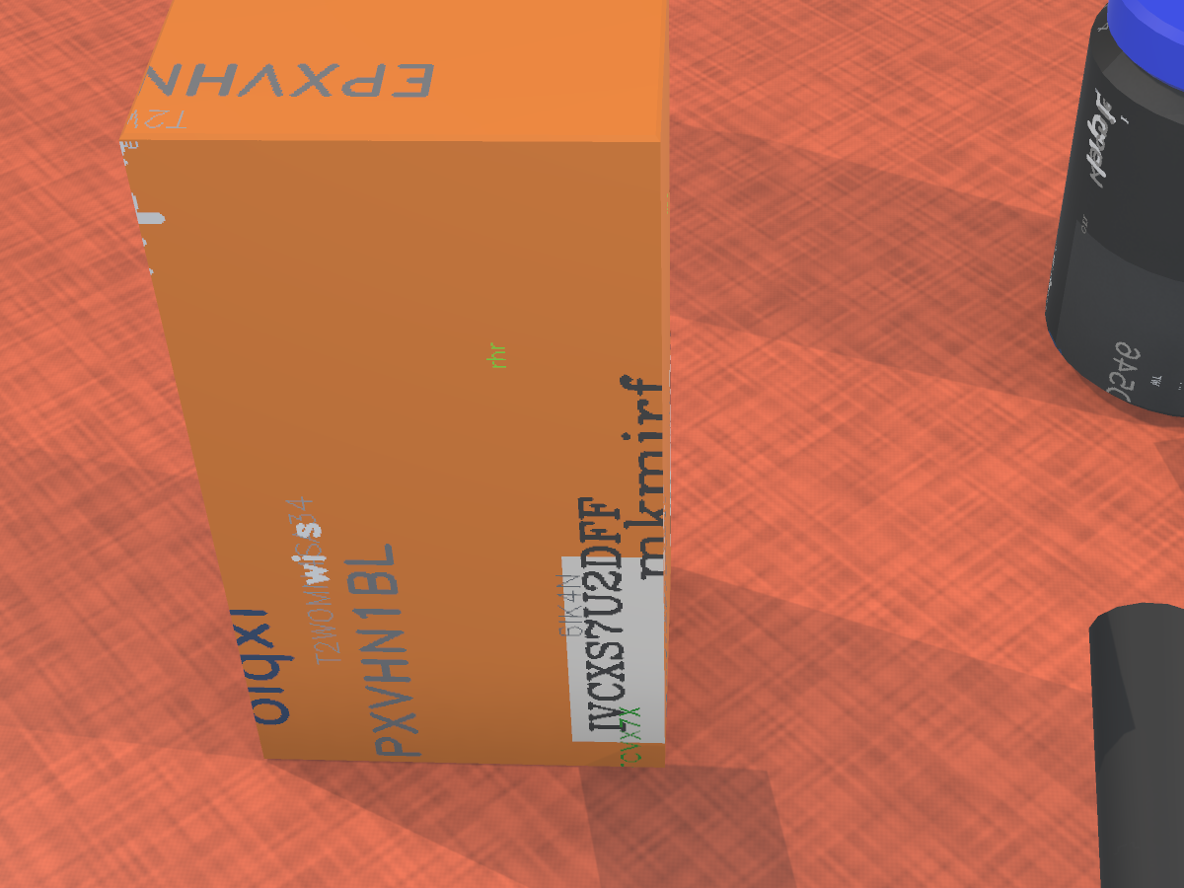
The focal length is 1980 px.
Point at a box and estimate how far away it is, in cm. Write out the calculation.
Pixel: (424, 363)
Edges: (176, 383), (669, 383)
Size in pixels = 669 - 176 = 493 px
True size: about 9.3 cm
Depth = focal length * true size / size in pixels = 1980 * 9.3 / 493 = 37.4 cm
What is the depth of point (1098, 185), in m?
0.495
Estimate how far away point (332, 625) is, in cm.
41.9
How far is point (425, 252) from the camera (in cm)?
34.8
